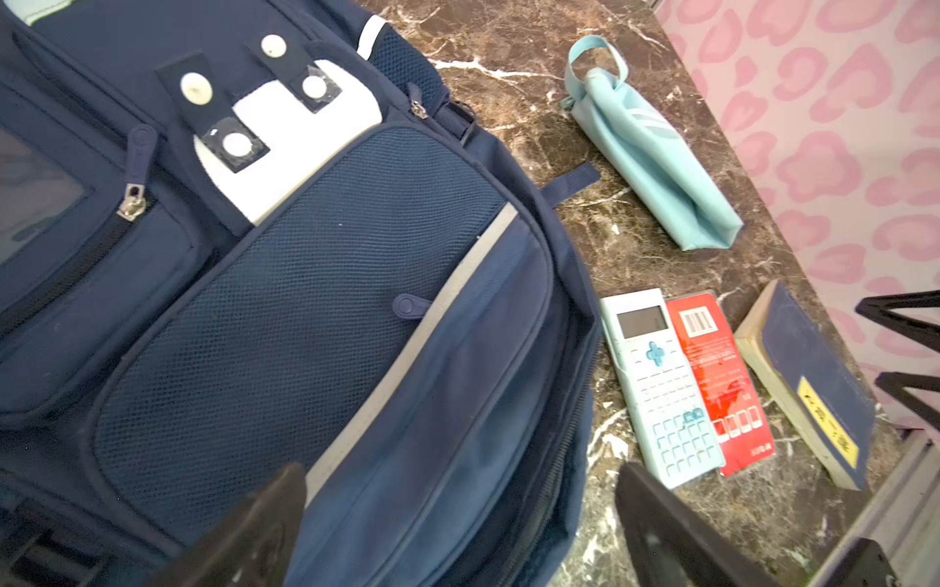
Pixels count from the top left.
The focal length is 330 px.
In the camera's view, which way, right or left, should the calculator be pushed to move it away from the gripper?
Right

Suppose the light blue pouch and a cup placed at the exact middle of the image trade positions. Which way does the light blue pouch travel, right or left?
Left

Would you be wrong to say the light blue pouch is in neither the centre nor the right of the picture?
Yes

